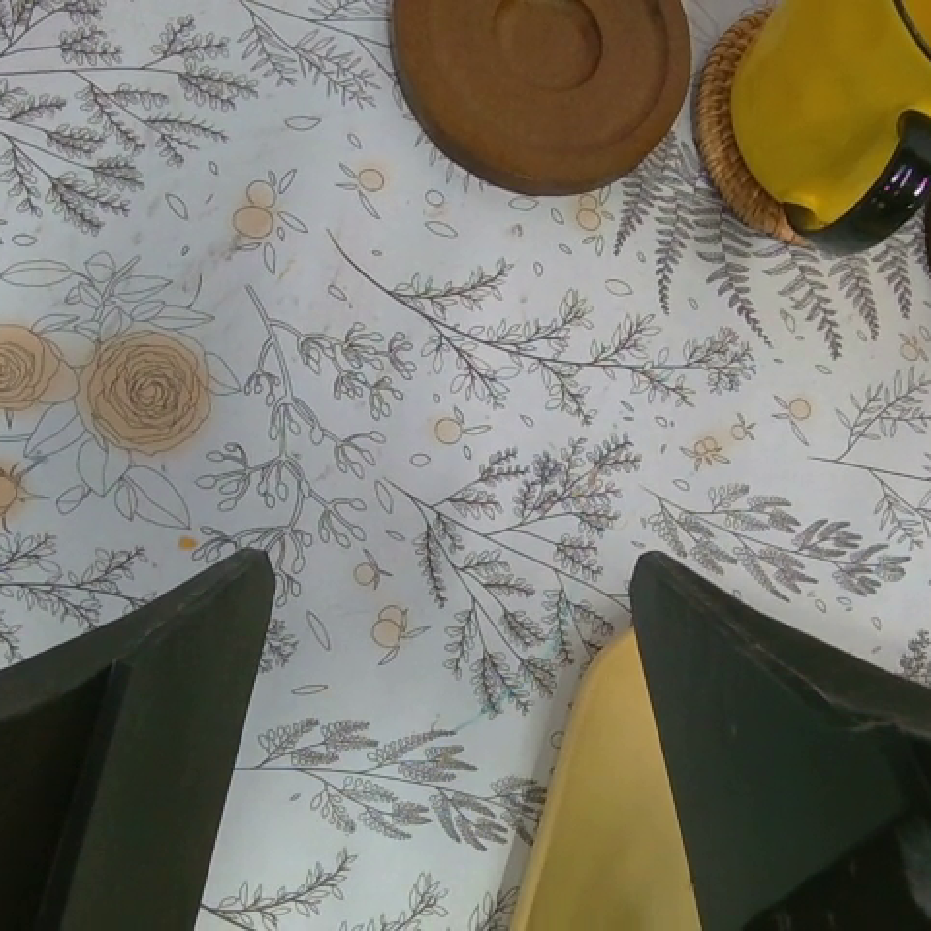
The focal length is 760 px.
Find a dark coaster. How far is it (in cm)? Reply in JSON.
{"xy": [547, 96], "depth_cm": 26.1}
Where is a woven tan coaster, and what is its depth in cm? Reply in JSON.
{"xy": [741, 192], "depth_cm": 27.6}
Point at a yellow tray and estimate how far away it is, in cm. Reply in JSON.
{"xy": [608, 864], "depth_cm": 24.9}
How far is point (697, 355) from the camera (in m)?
0.274
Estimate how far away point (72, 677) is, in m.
0.085
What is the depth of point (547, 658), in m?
0.253
